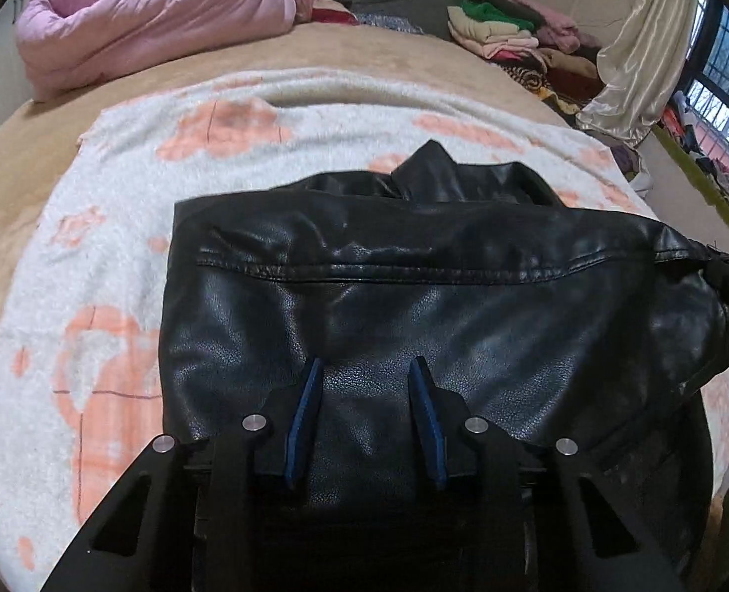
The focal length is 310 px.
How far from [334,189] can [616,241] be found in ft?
0.69

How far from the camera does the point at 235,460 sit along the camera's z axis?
0.202 feet

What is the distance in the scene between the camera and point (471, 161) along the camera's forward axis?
316 millimetres

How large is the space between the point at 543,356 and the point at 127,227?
28.0 centimetres

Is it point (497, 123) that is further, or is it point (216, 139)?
point (497, 123)

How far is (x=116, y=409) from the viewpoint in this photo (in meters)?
0.11

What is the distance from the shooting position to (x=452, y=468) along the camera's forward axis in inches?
2.52

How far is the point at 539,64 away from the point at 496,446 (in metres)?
1.79

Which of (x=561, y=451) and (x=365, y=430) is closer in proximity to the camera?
(x=561, y=451)

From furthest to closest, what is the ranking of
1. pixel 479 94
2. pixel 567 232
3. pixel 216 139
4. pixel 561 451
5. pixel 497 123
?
pixel 479 94
pixel 497 123
pixel 216 139
pixel 567 232
pixel 561 451

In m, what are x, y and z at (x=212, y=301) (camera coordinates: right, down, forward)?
(-0.064, 0.002, 0.118)

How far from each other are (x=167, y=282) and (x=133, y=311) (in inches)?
1.67

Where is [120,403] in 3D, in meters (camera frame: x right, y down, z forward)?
(-0.126, 0.056, 0.114)

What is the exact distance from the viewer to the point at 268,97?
0.29 m

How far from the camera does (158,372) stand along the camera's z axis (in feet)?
0.42

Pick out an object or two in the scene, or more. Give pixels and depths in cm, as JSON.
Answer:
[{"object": "tan bed", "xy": [389, 56], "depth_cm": 64.1}, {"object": "white-and-peach blanket", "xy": [114, 285], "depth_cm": 14.6}]

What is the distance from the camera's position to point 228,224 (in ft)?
0.46

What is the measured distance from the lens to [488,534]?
4.1 cm
